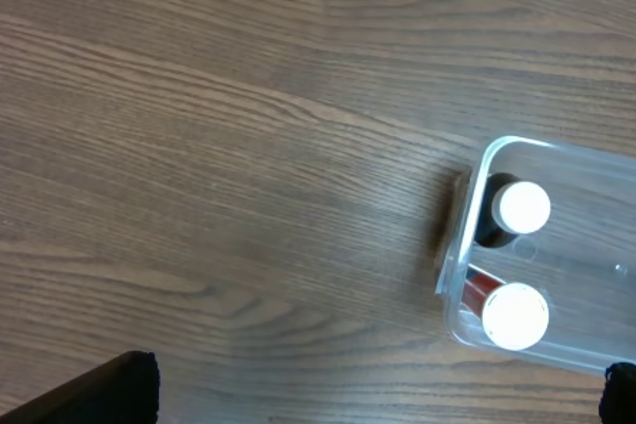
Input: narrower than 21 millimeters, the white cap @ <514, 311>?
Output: no
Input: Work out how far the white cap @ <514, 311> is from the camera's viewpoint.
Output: approx. 236 millimeters
